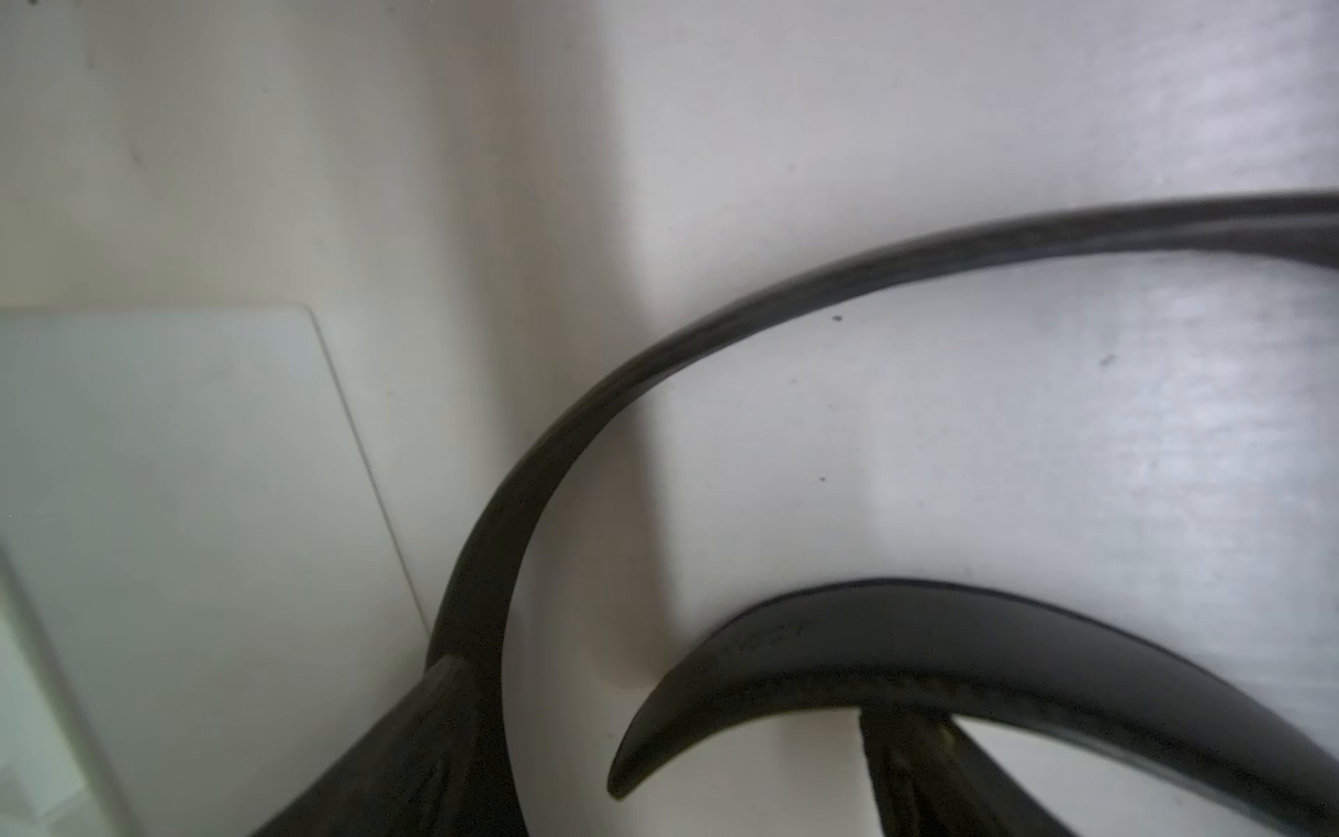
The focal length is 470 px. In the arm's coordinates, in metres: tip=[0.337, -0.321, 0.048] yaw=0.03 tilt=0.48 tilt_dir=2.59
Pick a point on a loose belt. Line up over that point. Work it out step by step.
Loose belt: pixel (943, 629)
Spot straight below the gripper: (715, 594)
Gap right in the picture ≈ 0.049 m
Gap up in the picture ≈ 0.014 m (measured in the arm's xy plane; from this camera angle, the point appears below the landing spot)
Picture right, in the arm's axes = (cos(yaw), sin(yaw)) = (cos(0.03), sin(0.03)) = (1.000, 0.030)
Picture up, in the arm's axes = (-sin(yaw), cos(yaw)) = (-0.030, 1.000)
Move = gap right · picture right + gap up · picture up = 0.049 · (1.000, 0.030) + 0.014 · (-0.030, 1.000) = (0.049, 0.015) m
Target = tip + move = (0.337, -0.321) + (0.049, 0.015) = (0.386, -0.306) m
Distance to move = √(0.049² + 0.015²) = 0.051 m
Lined up before moving (within 0.02 m)? 0.051 ≥ 0.02, so no
